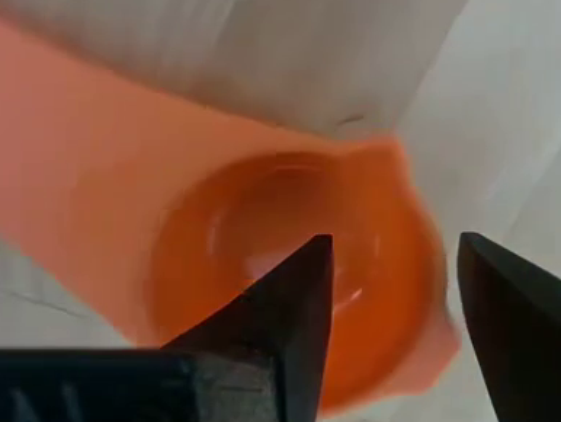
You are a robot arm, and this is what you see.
Question: Is the separation between the orange measuring cup @ (247,230) and the tool tip below 83 mm?
Answer: Yep.

